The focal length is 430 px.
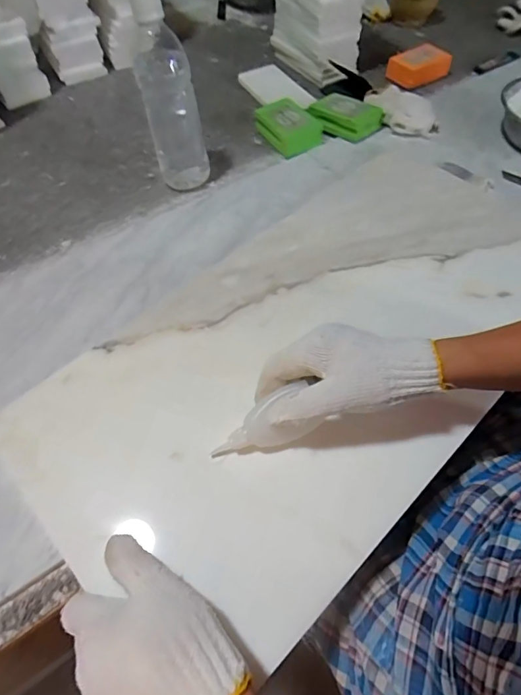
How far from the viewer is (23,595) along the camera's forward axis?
32.2cm

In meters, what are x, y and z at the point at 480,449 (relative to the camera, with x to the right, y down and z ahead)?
(0.232, 0.107, 0.450)

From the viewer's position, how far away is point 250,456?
362mm

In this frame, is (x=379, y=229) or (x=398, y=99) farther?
(x=398, y=99)

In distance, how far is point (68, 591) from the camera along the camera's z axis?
332mm

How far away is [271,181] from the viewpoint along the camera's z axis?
58.2 cm

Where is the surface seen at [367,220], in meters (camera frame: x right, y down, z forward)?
(0.128, -0.153, 0.515)

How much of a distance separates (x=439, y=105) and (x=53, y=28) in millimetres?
636

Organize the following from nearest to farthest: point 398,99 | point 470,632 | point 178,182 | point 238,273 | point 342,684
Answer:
1. point 470,632
2. point 342,684
3. point 238,273
4. point 178,182
5. point 398,99

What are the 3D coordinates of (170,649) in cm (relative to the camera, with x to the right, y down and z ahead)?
(-5.2, 17.3, 24.5)

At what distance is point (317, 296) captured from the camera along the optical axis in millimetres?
448

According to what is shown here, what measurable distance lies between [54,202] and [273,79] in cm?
42.6

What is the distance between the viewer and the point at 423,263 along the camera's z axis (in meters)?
0.484

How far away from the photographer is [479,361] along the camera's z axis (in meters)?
0.313

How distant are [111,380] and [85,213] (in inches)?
10.97

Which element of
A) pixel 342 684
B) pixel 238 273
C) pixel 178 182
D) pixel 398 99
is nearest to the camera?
pixel 342 684

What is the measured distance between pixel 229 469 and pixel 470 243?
14.86 inches

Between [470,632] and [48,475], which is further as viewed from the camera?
[48,475]

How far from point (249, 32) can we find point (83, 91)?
37.7 centimetres

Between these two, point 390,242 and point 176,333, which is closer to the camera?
point 176,333

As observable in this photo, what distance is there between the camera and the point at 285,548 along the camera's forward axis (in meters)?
0.322

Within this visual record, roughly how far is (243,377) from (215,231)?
0.215 meters

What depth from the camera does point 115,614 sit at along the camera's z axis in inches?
10.30
